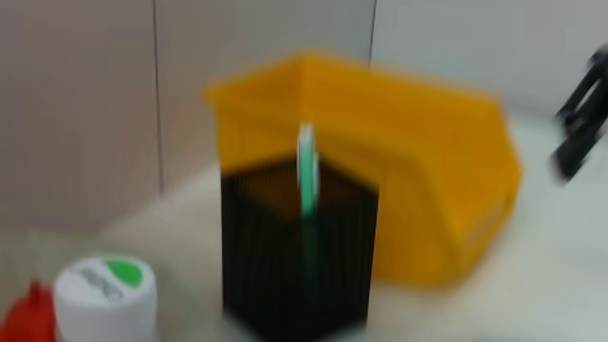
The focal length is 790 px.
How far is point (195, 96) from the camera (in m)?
0.684
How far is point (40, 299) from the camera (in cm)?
43.2
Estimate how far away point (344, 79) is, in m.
0.672
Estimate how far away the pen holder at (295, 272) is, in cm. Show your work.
Actual span ≈ 9.6 cm
Edges: (222, 256), (372, 256)
Apparent span = 372 - 222 = 150 px
Depth = focal length · actual span / apparent span = 790 · 9.6 / 150 = 50.6 cm
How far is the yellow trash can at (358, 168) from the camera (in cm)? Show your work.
Actual span ≈ 24.1 cm
Edges: (217, 132), (511, 207)
Apparent span = √((511 - 217)² + (207 - 132)²) = 303 px
Depth = focal length · actual span / apparent span = 790 · 24.1 / 303 = 62.8 cm
